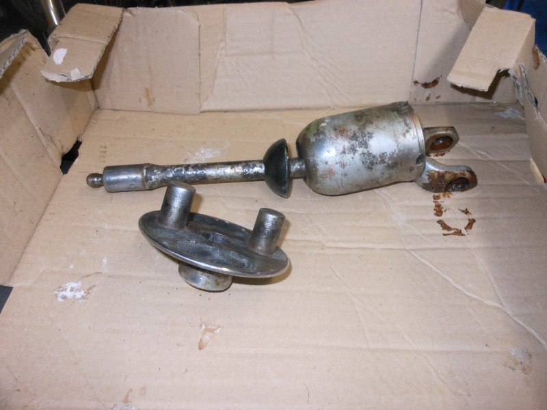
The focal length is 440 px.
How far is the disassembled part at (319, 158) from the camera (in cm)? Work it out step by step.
Opposite edges: (87, 180), (471, 168)
Actual span across the view ~ 30.0 cm
Apparent span = sqrt((471 - 87)**2 + (180 - 168)**2) = 384 px
Depth = focal length * actual span / apparent span = 440 * 30.0 / 384 = 34.4 cm
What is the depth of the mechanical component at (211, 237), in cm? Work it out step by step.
Opposite edges: (138, 220), (289, 265)
Actual span across the view ~ 10.4 cm
Apparent span = sqrt((289 - 138)**2 + (265 - 220)**2) = 158 px
Depth = focal length * actual span / apparent span = 440 * 10.4 / 158 = 29.0 cm
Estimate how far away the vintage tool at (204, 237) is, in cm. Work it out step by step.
Opposite edges: (138, 220), (289, 265)
Actual span across the view ~ 10.4 cm
Apparent span = sqrt((289 - 138)**2 + (265 - 220)**2) = 158 px
Depth = focal length * actual span / apparent span = 440 * 10.4 / 158 = 29.0 cm
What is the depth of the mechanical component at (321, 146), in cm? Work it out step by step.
Opposite edges: (87, 180), (471, 168)
Actual span across the view ~ 30.0 cm
Apparent span = sqrt((471 - 87)**2 + (180 - 168)**2) = 384 px
Depth = focal length * actual span / apparent span = 440 * 30.0 / 384 = 34.4 cm
